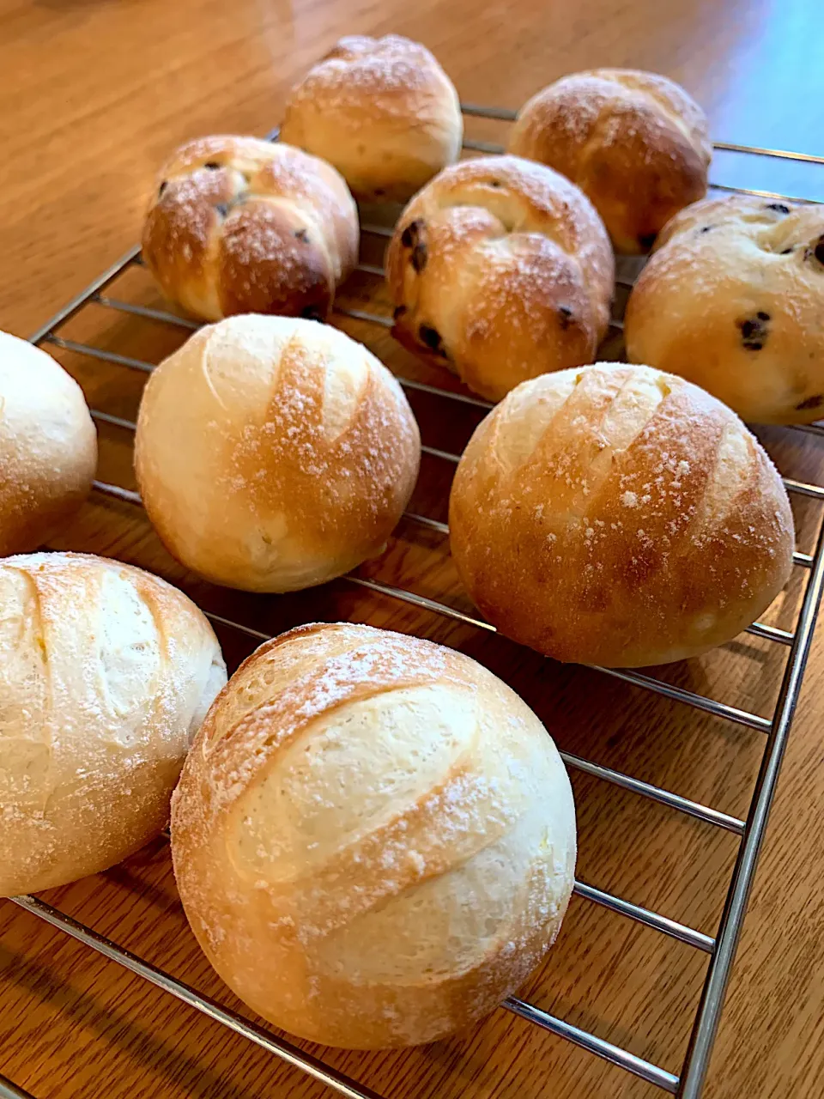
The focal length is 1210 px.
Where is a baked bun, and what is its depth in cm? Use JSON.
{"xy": [372, 838], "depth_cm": 20.7}
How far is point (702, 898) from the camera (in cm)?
24.8
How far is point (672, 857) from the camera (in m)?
0.254
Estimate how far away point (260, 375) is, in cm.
28.1
